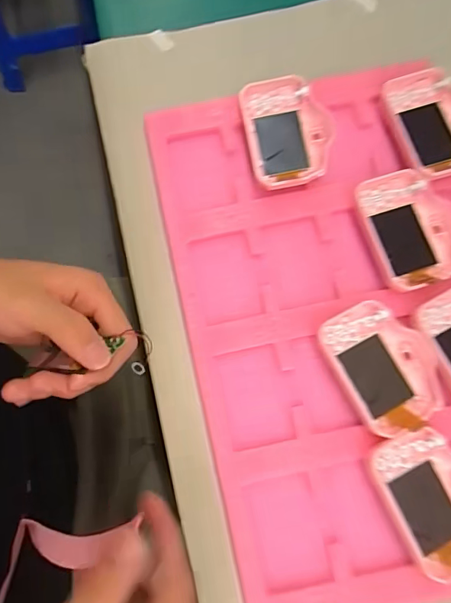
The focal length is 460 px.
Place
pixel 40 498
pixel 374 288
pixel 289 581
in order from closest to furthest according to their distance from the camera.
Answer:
pixel 289 581 < pixel 374 288 < pixel 40 498

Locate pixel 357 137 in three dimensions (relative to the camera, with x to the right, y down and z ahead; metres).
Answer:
(0.099, -0.125, 0.369)

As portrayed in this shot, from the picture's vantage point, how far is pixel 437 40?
414 mm

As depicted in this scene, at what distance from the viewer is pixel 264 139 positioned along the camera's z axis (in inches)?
14.10

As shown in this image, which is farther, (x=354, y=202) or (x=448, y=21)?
(x=448, y=21)

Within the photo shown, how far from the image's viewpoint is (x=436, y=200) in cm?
34.7

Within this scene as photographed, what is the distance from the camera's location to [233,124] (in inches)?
14.30

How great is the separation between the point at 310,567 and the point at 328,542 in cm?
1.9

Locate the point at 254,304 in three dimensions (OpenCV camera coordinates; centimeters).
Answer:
(1.8, 0.2, 33.4)

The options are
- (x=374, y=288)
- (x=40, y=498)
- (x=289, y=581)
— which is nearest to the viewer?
(x=289, y=581)

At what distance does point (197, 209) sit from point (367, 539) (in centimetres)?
25.0

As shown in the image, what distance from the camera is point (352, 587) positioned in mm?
291

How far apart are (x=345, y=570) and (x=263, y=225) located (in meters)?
0.23

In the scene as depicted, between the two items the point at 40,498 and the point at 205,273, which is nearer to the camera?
the point at 205,273

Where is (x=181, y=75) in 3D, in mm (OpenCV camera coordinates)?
(-39, -192, 397)

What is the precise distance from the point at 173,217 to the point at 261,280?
0.08 m

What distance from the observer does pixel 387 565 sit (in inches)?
11.71

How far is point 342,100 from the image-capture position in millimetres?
374

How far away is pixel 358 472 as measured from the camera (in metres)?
0.31

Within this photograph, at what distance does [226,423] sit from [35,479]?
0.19 m

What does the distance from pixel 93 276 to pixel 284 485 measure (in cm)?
18.5

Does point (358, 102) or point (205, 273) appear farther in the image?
point (358, 102)

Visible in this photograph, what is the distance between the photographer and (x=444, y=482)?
1.018 feet
